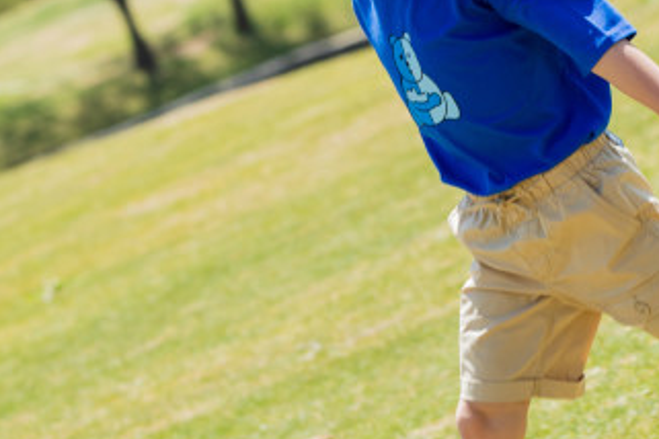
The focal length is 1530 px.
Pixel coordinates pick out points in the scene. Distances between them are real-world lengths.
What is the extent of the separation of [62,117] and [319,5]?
21.7 ft

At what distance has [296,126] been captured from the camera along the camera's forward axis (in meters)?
17.1

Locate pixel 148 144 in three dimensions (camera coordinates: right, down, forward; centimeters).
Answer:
(-253, -106, 2168)

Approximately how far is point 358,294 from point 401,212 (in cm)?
187

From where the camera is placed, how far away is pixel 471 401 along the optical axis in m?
3.82

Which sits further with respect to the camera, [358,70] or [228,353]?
[358,70]

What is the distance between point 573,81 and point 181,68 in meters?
32.3

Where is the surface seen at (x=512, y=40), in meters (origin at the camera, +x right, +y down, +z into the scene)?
(0.45, -0.44, 3.74)

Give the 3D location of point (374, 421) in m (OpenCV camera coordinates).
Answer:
(0.20, 0.86, 6.57)

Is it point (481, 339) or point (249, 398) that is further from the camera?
point (249, 398)

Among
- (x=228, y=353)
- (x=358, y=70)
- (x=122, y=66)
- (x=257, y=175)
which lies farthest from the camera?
(x=122, y=66)

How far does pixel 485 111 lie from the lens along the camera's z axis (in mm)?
3774

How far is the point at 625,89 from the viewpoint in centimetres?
342

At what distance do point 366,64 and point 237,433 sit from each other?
14.0 metres

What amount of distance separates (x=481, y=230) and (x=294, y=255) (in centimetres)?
716

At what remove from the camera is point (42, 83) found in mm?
37415

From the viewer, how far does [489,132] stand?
3.78 m

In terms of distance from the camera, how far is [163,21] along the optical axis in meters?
39.2

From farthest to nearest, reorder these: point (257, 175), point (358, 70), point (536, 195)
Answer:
point (358, 70) > point (257, 175) > point (536, 195)

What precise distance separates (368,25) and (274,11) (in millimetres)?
33278

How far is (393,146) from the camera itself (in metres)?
13.5

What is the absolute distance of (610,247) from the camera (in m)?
3.72

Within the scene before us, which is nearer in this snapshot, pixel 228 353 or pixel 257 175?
pixel 228 353
